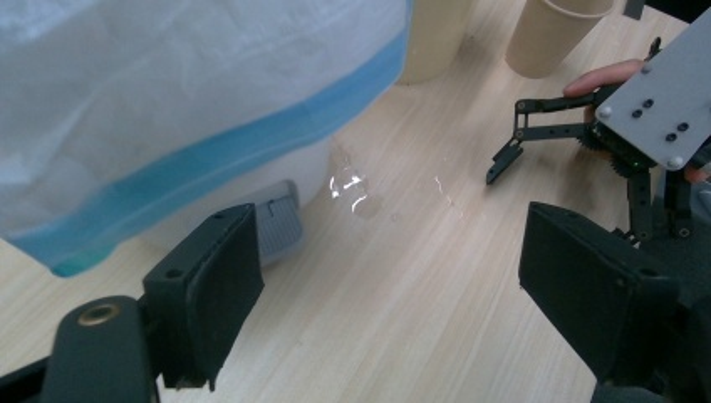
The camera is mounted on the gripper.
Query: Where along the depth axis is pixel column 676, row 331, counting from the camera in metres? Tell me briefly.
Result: I'd estimate 0.06 m.
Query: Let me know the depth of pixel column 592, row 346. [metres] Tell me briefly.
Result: That's 0.07 m.
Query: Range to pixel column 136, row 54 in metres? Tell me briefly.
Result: 0.09 m.
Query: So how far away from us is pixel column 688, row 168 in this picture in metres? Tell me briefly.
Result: I'd estimate 0.23 m.
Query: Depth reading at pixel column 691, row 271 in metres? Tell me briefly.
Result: Its depth is about 0.25 m.
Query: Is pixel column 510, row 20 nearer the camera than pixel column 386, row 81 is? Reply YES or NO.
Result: NO
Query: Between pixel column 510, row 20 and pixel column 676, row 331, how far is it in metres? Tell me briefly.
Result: It comes to 0.44 m.
